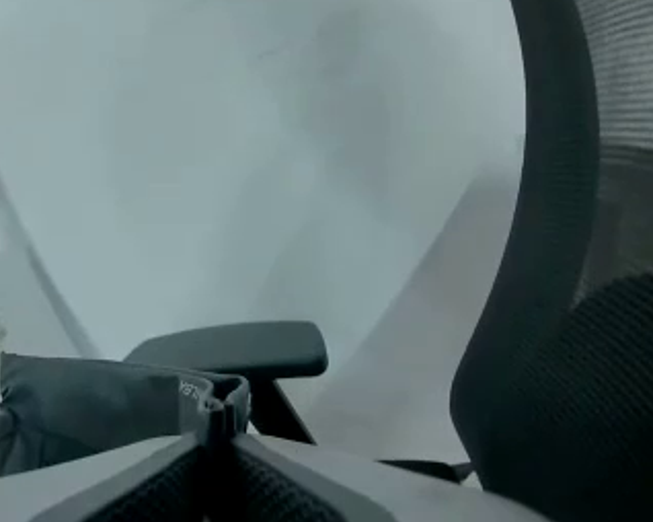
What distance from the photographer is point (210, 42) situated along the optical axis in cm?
38.7

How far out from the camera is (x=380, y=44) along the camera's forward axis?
0.406m

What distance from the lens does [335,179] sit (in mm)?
467

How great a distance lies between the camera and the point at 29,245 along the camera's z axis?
1.512ft

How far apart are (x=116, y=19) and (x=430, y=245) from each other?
2.007ft

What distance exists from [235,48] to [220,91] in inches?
2.61

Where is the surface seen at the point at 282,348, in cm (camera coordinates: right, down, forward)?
(-4.4, 9.2, 32.0)

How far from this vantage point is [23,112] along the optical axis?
374 millimetres

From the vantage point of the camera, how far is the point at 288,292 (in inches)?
20.67

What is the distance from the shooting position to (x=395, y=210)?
0.486 meters

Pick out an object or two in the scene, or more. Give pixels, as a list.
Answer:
- bag [91, 391]

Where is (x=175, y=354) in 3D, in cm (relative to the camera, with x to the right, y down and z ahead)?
(-17.1, 11.0, 32.0)

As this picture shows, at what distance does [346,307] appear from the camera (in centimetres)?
53.7

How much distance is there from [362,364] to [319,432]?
0.688 feet

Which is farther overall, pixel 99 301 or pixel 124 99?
pixel 99 301

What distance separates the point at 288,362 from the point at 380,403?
0.394 metres
